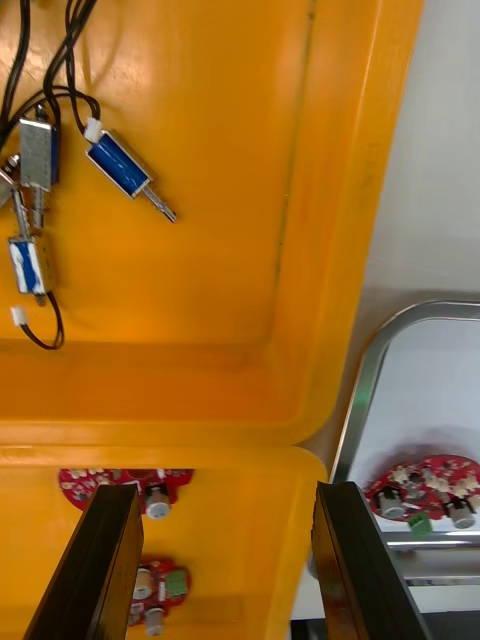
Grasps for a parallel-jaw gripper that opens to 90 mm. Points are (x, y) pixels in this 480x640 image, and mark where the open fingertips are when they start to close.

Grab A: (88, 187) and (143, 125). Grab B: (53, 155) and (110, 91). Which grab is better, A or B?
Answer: A

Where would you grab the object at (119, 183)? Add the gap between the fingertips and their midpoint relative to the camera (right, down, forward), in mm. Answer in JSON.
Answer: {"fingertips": [[105, 200], [160, 148]], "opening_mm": 38, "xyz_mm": [-49, -67, 194]}

